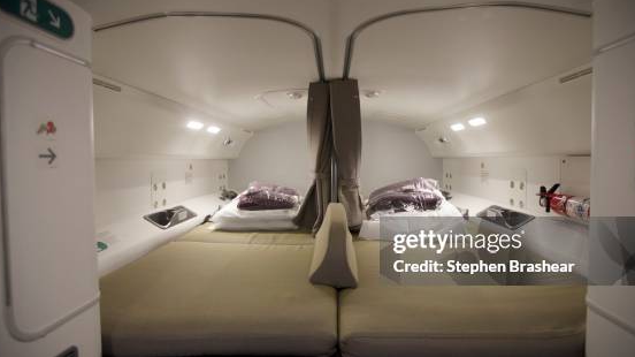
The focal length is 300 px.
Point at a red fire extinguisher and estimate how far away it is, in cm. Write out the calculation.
Location: (564, 204)
Endpoints: (538, 194), (589, 213)
Size in pixels = √((589 - 538)² + (213 - 194)²) = 54 px
True size ≈ 24.4 cm
Depth = focal length · true size / size in pixels = 300 · 24.4 / 54 = 135.6 cm
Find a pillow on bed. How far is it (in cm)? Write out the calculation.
Location: (253, 219)
Endpoints: (212, 218), (292, 219)
Size in pixels = √((292 - 212)² + (219 - 218)²) = 80 px
True size ≈ 48.9 cm
Depth = focal length · true size / size in pixels = 300 · 48.9 / 80 = 183.4 cm
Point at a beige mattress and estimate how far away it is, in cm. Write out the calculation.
Location: (460, 324)
Endpoints: (338, 314), (582, 333)
Size in pixels = √((582 - 338)² + (333 - 314)²) = 245 px
True size ≈ 70.2 cm
Depth = focal length · true size / size in pixels = 300 · 70.2 / 245 = 86.0 cm
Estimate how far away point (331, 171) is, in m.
1.754
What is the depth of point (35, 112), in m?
0.690
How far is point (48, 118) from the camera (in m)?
0.712
